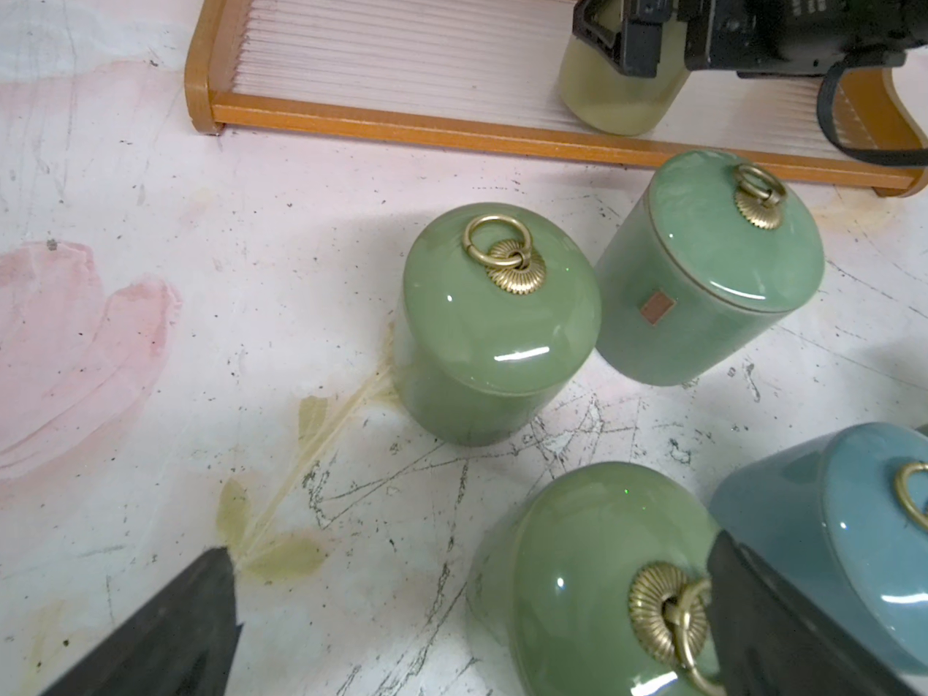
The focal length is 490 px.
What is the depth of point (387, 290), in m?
0.26
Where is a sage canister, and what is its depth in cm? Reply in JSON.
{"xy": [502, 304], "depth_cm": 16.6}
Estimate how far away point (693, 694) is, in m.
0.12
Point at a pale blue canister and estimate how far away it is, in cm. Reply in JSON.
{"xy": [862, 512], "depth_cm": 15.9}
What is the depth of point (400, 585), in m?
0.20
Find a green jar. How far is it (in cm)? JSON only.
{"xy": [560, 594], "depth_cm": 13.0}
